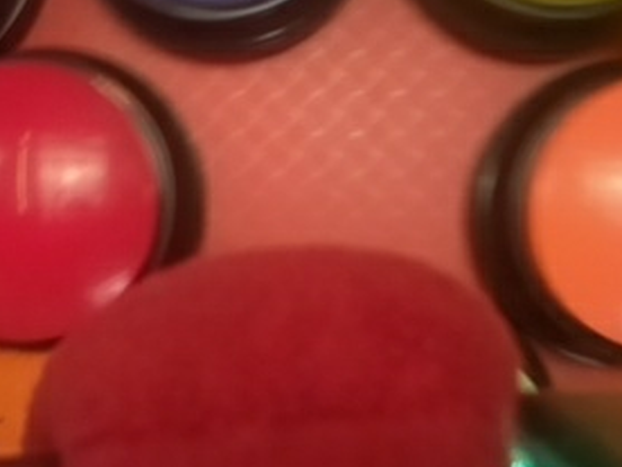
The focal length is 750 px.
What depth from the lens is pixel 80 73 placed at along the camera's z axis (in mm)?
185

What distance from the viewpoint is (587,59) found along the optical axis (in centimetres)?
21.2

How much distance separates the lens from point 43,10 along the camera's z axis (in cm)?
21.5

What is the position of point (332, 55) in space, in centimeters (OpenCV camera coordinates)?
(0.6, -5.1, 21.5)

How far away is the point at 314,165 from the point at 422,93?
38 mm

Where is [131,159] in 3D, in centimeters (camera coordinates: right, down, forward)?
(-4.4, -1.8, 18.2)

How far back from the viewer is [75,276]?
183 mm

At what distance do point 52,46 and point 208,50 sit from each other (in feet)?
0.158

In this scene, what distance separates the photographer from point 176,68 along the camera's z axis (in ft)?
0.704

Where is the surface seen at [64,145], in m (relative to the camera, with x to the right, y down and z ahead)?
(-0.060, -0.021, 0.180)

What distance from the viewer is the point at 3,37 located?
0.206m

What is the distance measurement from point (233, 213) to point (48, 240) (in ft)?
0.177

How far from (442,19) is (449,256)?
2.70 inches

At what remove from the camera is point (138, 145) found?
0.182 meters

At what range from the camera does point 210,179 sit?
0.702 feet

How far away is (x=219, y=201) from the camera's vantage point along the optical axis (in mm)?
214
